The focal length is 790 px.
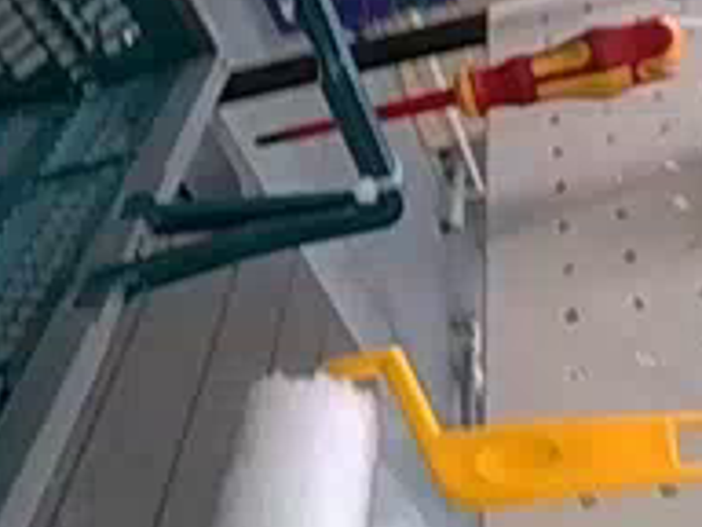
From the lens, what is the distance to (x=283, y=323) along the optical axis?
0.788m

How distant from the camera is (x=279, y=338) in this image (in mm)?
769

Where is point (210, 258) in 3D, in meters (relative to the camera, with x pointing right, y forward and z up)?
(-0.049, 0.309, 0.002)

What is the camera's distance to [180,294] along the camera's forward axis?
638 mm

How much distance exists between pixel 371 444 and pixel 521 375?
0.111 meters

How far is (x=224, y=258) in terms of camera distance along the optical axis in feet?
1.014

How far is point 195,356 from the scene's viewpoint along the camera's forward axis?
637 millimetres

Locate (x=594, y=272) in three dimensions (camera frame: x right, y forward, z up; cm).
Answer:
(10.9, 34.4, -0.4)

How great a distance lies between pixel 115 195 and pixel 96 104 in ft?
0.317

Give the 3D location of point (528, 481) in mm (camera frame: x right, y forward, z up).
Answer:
(45, 195, -55)

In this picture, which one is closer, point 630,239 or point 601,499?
point 601,499

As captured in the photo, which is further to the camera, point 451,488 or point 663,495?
point 663,495

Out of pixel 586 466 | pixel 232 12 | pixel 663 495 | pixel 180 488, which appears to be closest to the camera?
pixel 586 466

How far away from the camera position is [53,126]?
431 millimetres

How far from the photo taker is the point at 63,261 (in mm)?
337

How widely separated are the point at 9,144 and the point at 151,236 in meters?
0.138

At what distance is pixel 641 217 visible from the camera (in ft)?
1.165

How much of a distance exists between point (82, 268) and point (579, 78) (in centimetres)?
21.2

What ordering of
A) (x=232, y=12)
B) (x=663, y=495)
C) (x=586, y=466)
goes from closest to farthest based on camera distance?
(x=586, y=466) < (x=663, y=495) < (x=232, y=12)

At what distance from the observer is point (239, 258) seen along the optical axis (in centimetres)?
30.9

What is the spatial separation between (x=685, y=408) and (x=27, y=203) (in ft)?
0.960

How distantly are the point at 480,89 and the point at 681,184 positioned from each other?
4.26 inches

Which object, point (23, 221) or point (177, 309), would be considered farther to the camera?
point (177, 309)
